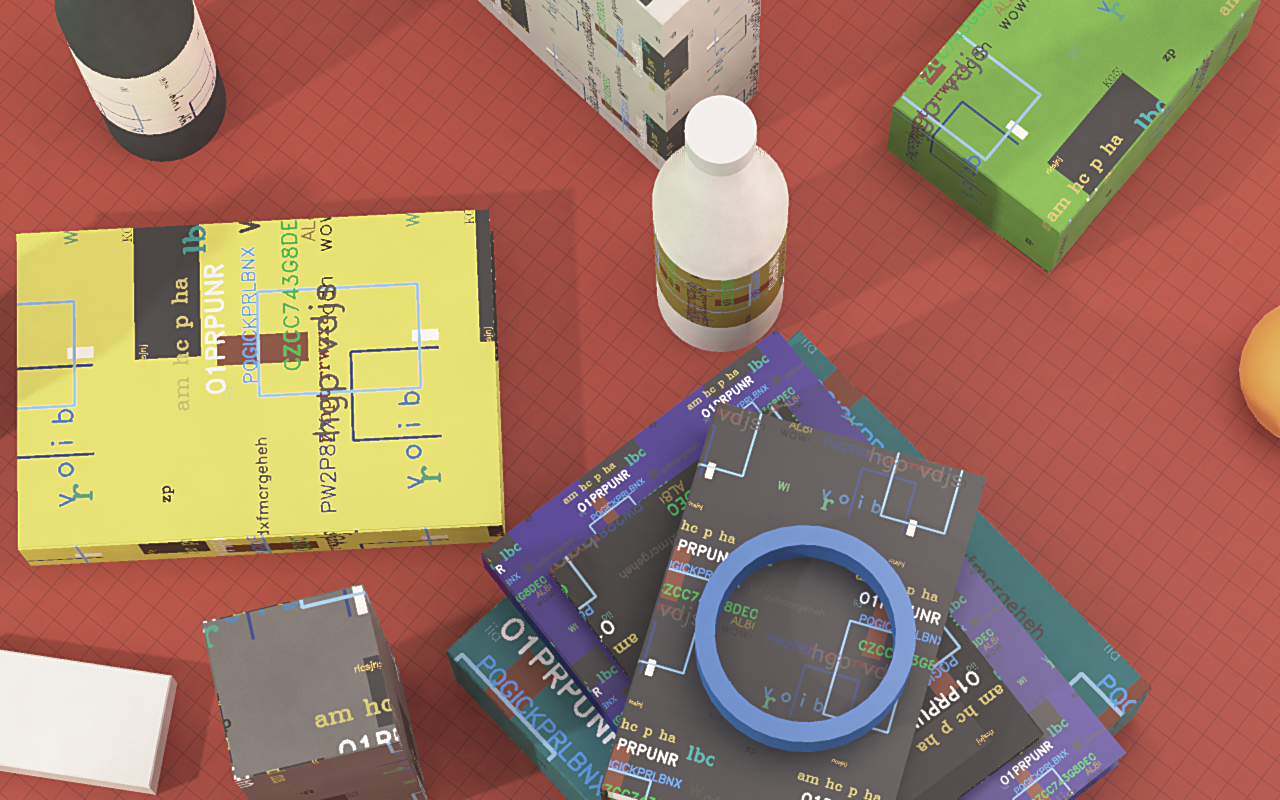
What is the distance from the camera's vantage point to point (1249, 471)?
5.726ft

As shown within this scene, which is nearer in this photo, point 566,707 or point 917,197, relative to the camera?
point 566,707

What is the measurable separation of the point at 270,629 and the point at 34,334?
264 millimetres

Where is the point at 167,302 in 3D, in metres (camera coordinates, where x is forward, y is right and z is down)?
(1.742, -0.221, -0.046)

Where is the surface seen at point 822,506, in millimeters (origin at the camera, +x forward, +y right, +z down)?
(1600, 78, 46)

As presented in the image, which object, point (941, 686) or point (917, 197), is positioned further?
point (917, 197)

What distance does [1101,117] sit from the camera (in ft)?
5.661

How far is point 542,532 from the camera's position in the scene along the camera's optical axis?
1.642 metres

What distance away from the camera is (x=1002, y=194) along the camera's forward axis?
5.657ft

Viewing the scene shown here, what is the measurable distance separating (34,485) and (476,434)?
0.205m

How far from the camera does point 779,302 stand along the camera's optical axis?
175.4cm

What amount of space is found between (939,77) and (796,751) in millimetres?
346

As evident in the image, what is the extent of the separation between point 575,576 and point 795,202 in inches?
10.03

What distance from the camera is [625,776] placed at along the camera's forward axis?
5.155 feet

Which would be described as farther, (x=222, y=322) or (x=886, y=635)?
(x=222, y=322)

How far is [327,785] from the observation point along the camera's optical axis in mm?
1589

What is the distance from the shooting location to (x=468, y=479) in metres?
1.717
